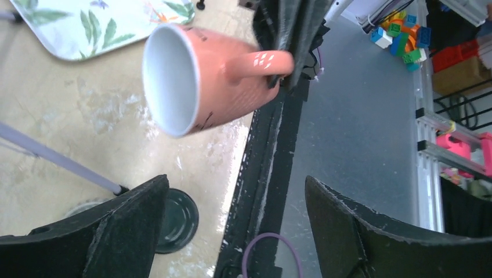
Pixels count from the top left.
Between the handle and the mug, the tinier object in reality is the handle.
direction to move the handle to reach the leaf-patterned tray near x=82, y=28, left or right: left
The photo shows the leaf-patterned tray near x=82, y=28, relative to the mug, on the left.
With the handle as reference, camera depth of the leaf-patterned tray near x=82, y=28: farther.
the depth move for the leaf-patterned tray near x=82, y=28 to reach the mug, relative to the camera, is closer
